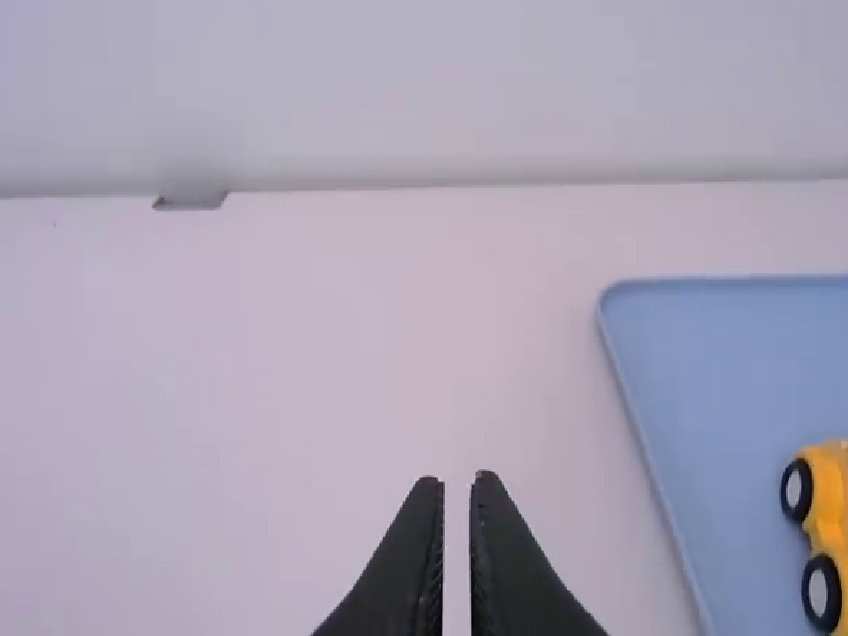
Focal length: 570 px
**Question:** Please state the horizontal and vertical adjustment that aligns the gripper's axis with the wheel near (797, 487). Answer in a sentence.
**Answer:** You'd move 6.3 inches to the right and 4.7 inches down.

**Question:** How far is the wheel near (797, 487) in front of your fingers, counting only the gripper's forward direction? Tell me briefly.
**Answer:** About 5.0 inches.

